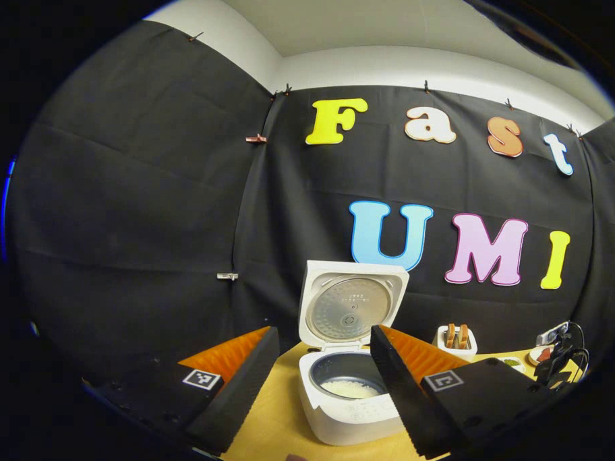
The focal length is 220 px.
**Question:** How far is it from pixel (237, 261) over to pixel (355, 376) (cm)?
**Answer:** 74.9 centimetres

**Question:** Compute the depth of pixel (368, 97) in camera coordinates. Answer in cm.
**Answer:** 88.4 centimetres

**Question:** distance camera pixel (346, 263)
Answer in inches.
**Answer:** 17.0 inches

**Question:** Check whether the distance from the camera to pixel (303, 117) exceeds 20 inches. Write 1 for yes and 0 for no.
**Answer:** 1

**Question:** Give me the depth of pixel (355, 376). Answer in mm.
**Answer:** 402 millimetres

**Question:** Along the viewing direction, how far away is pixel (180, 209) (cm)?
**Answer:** 71.5 centimetres

